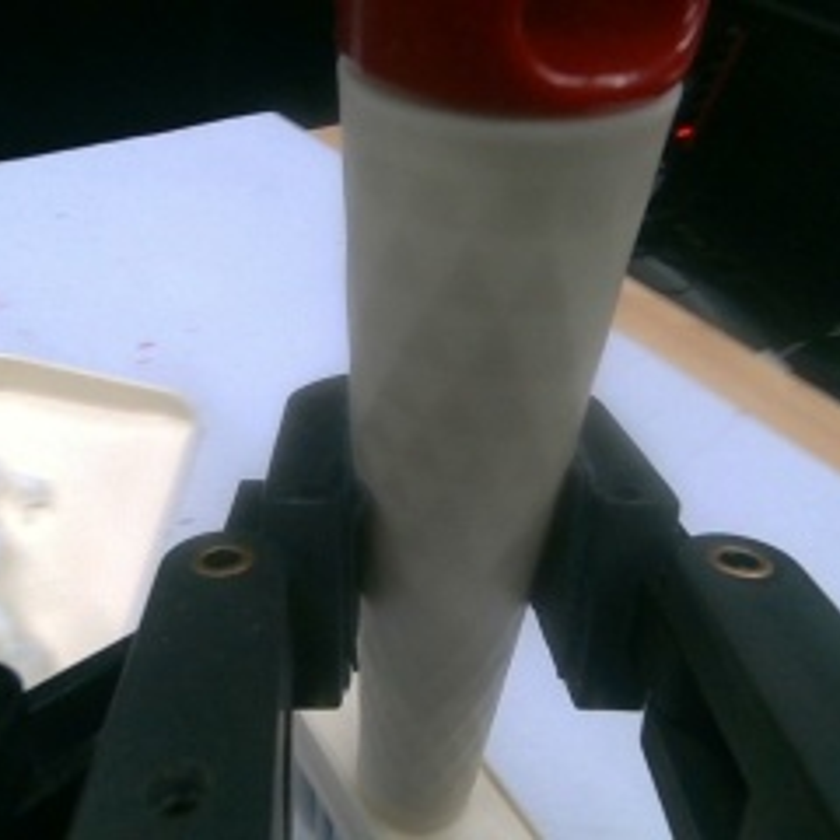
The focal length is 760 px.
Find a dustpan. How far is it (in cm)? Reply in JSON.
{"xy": [36, 435], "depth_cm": 29.7}
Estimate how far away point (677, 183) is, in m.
1.923
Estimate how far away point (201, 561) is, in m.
0.072
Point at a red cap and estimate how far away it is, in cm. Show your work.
Location: (519, 47)
Endpoints: (351, 59), (691, 59)
Span in pixels = 691 - 351 = 340 px
Physical span ~ 2.4 cm
Depth = focal length * physical span / span in pixels = 760 * 2.4 / 340 = 5.4 cm
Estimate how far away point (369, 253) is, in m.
0.066
